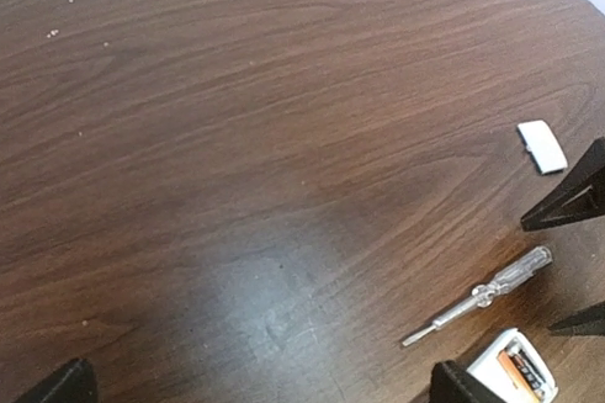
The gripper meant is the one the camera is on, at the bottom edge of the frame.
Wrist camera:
Query: What forward distance along the approach axis separates the fingertips from the screwdriver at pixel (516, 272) (millimeters)?
Result: 117
Query: Horizontal alignment with the screwdriver requires moving which way, left or right?
Result: right
